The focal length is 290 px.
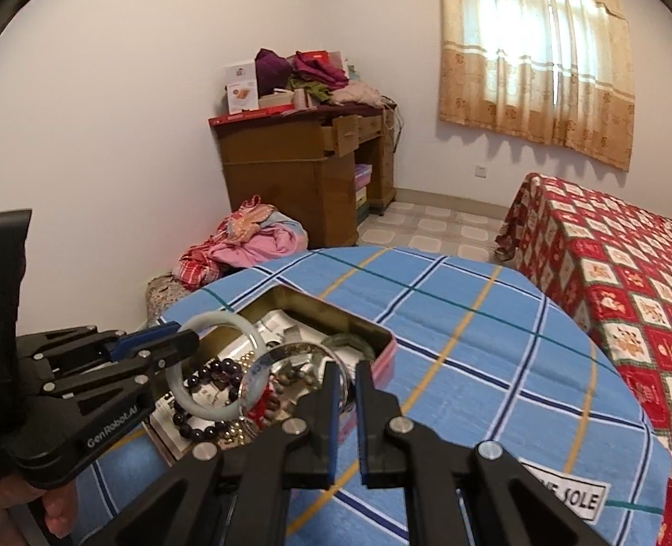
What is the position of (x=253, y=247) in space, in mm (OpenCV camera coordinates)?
(-343, -110, 1169)

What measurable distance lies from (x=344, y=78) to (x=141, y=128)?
1.090 metres

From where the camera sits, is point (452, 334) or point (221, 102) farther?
point (221, 102)

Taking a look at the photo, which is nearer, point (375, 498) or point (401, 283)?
point (375, 498)

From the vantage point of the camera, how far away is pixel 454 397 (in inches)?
8.66

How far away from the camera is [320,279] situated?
36.9cm

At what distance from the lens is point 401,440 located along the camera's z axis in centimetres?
7.1

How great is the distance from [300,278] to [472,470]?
0.328m

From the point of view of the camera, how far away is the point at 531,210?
0.915 m

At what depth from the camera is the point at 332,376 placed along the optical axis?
11.0 centimetres

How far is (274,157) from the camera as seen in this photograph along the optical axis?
3.907 ft

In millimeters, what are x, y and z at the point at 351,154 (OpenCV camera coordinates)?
(72, -571, 1314)

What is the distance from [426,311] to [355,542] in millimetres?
240

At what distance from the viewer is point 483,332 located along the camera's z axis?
270mm

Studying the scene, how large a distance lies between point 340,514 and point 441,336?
193 millimetres

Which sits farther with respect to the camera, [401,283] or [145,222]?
[145,222]

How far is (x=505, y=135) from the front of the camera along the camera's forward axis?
1.618 m
